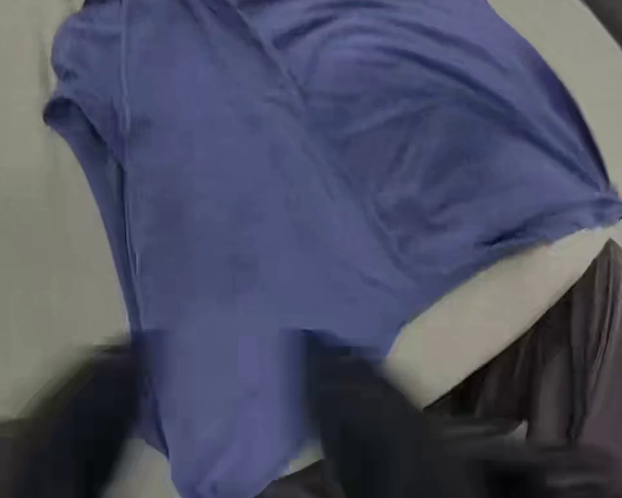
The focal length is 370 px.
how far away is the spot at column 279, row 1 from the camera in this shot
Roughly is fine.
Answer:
305 millimetres.
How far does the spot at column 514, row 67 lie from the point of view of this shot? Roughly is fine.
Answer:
371 millimetres.
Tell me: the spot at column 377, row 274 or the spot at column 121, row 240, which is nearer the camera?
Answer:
The spot at column 121, row 240.
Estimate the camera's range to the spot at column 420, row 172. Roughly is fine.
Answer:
289 millimetres.
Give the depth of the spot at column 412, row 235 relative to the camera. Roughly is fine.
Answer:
276 millimetres.
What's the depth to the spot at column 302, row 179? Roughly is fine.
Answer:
258 millimetres.
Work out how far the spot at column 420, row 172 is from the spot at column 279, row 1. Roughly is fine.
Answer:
215 millimetres.
